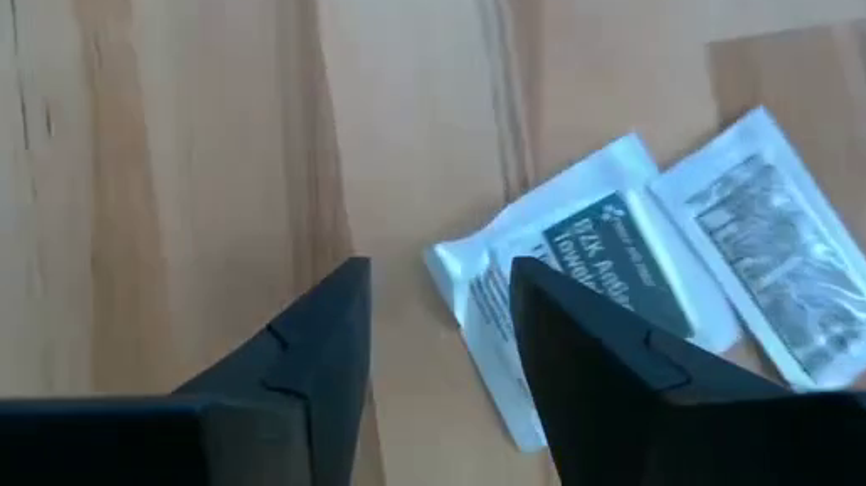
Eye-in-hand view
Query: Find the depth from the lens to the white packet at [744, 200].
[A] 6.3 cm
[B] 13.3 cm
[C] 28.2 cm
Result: [B]
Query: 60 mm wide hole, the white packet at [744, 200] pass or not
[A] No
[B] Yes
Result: [B]
